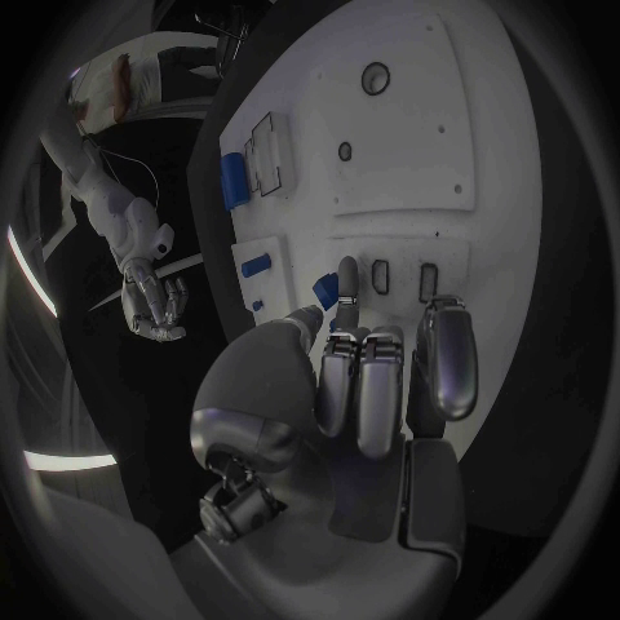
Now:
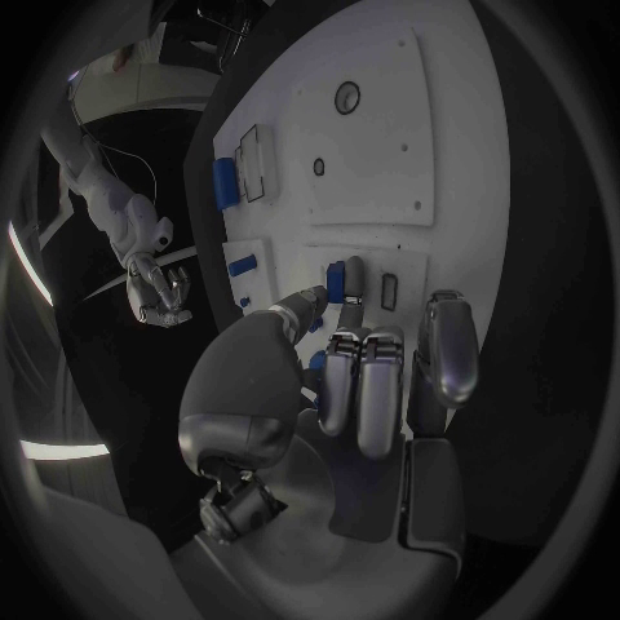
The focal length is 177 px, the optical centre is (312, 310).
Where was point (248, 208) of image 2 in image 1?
[260, 204]
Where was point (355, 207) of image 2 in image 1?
[389, 192]
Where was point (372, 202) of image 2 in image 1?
[408, 186]
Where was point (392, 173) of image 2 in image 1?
[429, 156]
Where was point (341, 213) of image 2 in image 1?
[373, 200]
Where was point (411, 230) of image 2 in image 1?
[449, 216]
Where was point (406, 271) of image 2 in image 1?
[446, 260]
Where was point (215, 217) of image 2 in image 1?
[221, 220]
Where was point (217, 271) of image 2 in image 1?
[224, 277]
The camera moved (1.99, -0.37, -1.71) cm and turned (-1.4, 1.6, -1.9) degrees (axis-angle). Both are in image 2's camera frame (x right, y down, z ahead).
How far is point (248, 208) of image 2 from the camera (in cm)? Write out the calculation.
Match in image 1: (260, 204)
Lens distortion: too large to triangulate
Estimated depth ≈ 23.0 cm
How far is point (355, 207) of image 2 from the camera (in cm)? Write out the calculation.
Match in image 1: (389, 192)
Lens distortion: too large to triangulate
Estimated depth ≈ 12.1 cm
